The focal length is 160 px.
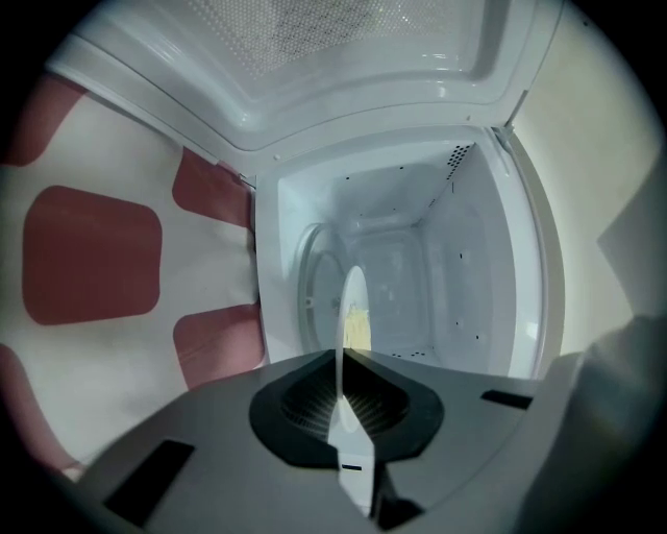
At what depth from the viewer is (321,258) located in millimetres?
188

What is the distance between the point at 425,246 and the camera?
30.1 cm

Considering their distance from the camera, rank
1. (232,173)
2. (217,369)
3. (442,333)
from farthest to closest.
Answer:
(442,333) → (232,173) → (217,369)

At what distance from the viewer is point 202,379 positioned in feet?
0.262

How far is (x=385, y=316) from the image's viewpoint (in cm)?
34.6

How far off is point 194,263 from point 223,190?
74mm

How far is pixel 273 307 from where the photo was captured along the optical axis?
125 mm

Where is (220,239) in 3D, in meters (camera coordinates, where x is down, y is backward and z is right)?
(-0.027, -0.116, -0.098)

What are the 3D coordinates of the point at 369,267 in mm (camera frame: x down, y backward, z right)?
(-9, -361, 80)

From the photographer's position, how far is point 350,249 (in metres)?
0.368

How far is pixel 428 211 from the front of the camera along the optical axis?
0.767 ft

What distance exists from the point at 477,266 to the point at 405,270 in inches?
7.22

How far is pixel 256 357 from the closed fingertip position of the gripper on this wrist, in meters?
0.093

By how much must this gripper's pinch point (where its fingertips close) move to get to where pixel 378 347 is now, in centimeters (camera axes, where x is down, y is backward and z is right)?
(12.5, -23.1, 9.4)

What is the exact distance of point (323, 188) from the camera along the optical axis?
16.8 centimetres

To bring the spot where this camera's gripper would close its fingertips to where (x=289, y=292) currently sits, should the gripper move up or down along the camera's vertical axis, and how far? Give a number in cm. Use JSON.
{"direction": "up", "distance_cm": 3.6}

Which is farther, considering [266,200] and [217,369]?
[266,200]

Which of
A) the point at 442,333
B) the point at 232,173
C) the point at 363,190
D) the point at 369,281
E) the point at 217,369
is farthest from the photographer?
the point at 369,281

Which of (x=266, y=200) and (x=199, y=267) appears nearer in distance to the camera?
(x=199, y=267)

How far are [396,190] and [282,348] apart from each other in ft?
0.784

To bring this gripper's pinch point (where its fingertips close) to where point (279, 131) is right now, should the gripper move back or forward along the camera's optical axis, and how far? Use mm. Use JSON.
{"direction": "back", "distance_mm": 25}

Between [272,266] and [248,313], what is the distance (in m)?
0.054

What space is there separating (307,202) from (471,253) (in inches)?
8.37

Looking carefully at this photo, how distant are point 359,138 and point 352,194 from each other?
0.385 ft

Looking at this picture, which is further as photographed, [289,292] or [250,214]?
[250,214]

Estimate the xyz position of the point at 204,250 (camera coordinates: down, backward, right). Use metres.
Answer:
(-0.016, -0.102, -0.101)

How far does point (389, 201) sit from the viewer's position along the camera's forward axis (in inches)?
9.52
